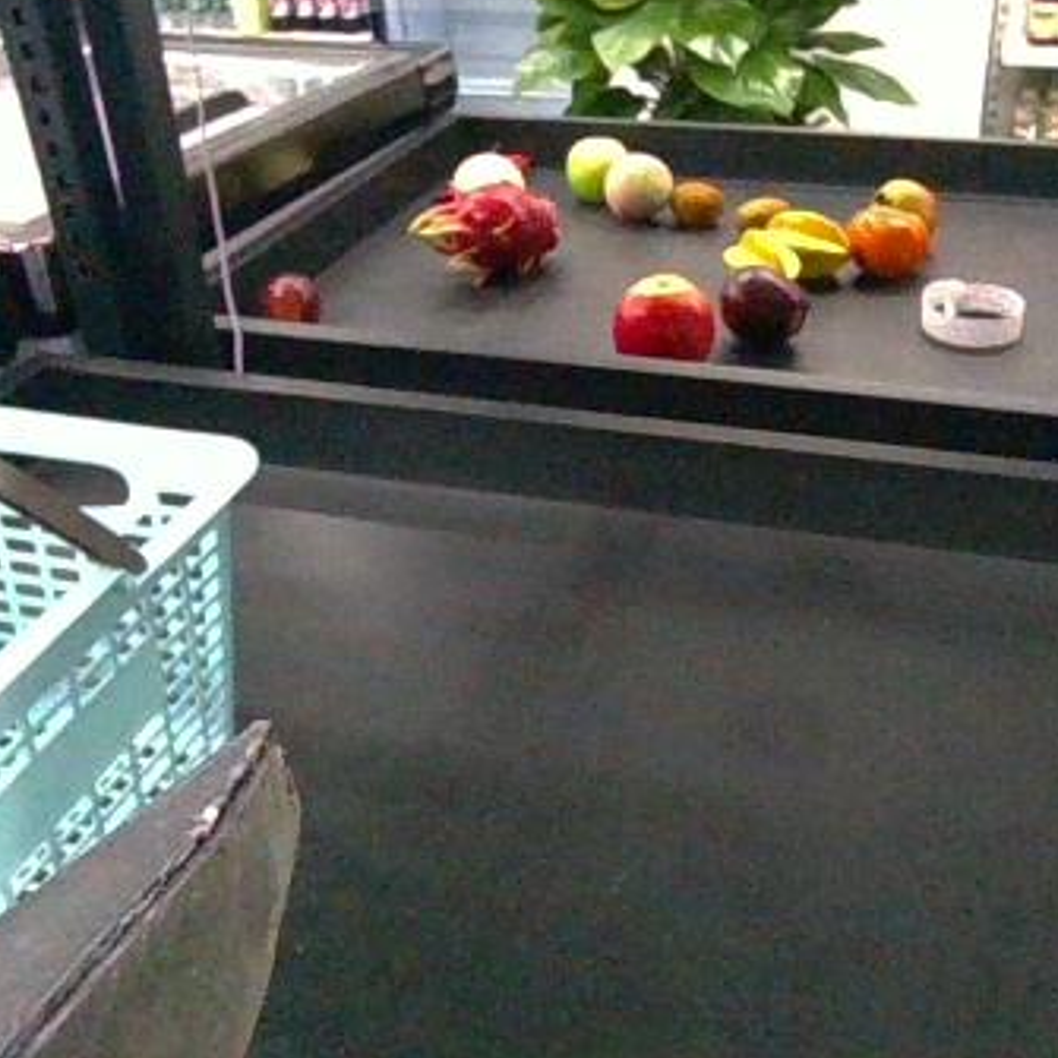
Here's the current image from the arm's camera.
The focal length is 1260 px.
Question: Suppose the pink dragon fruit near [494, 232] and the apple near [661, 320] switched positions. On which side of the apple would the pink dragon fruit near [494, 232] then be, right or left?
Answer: Right

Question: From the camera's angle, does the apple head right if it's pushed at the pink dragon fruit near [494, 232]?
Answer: No

